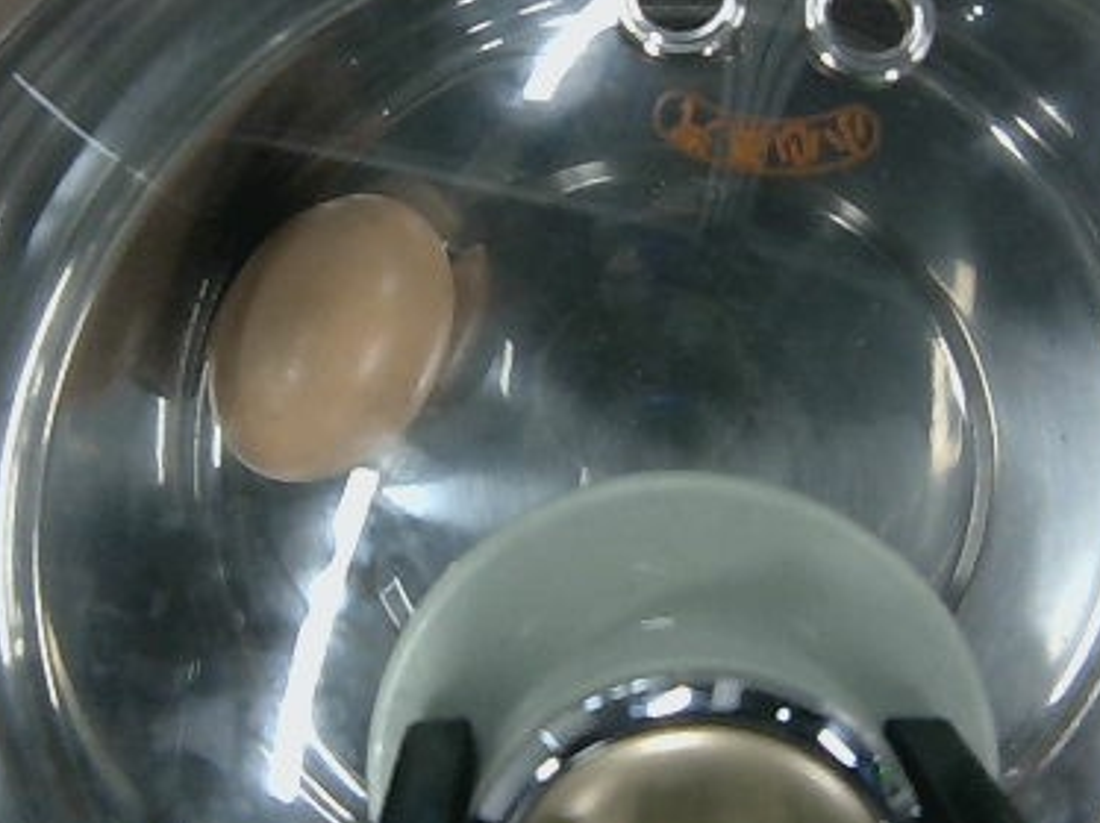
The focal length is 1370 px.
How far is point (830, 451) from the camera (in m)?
0.282
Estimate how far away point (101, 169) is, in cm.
19.9
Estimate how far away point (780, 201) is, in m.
0.261
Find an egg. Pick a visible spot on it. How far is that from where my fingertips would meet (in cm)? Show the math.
Where the fingertips would meet: at (677, 795), depth: about 16.0 cm
Egg: at (330, 330), depth: about 24.5 cm
Forward = object depth - fingertip depth = 24.5 - 16.0 = 8.5 cm
Right of the fingertips: about -5.6 cm
Down from the fingertips: about -5.3 cm
Total distance = sqrt(forward^2 + right^2 + down^2) = sqrt(8.5^2 + (-5.6)^2 + (-5.3)^2) = 11.5 cm
